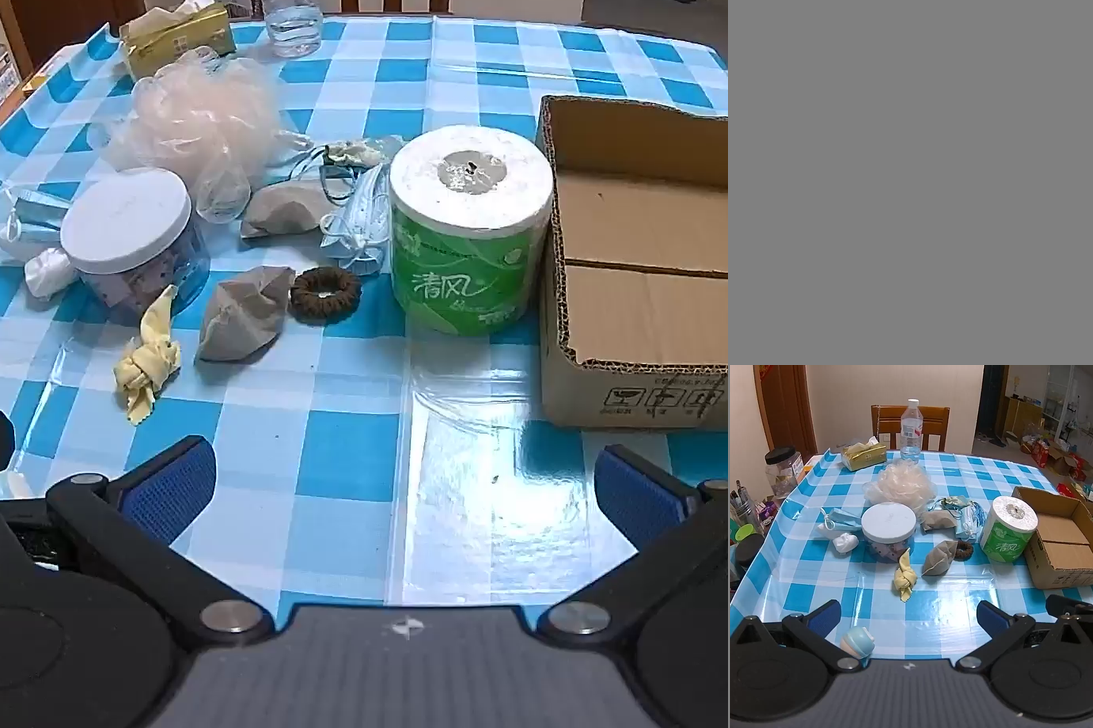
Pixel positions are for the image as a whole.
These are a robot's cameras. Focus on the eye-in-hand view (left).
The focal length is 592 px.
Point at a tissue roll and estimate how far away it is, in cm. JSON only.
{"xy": [468, 234], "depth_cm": 31.8}
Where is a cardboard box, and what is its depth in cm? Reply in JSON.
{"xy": [704, 390], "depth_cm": 29.6}
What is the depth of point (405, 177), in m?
0.342
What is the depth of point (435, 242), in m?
0.330
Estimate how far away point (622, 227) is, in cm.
43.7
